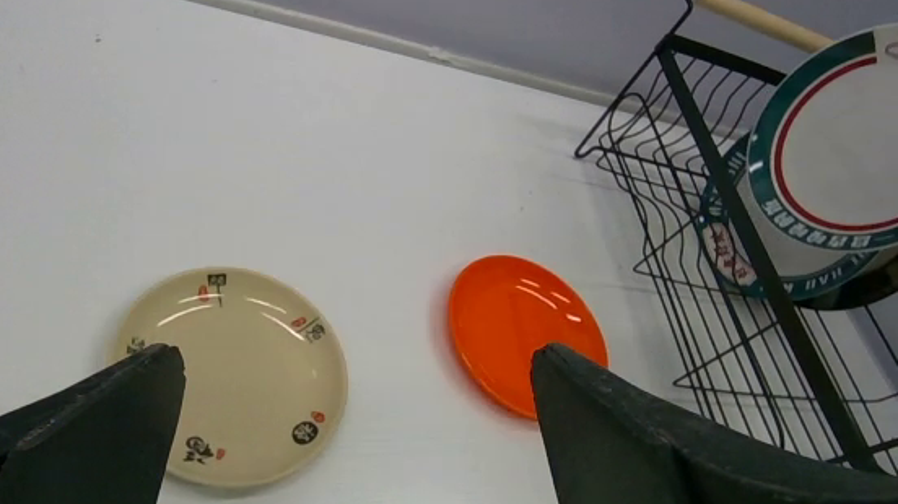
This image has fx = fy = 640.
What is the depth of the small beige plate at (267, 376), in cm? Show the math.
Real span ~ 14.8 cm
Edges: (185, 274), (288, 473)
Apparent span = sqrt((288 - 185)**2 + (473 - 274)**2) = 224 px
Distance from the camera = focal length * real span / apparent span = 640 * 14.8 / 224 = 42.3 cm
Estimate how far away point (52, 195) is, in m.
0.43
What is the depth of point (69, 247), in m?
0.41
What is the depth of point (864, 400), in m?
0.67
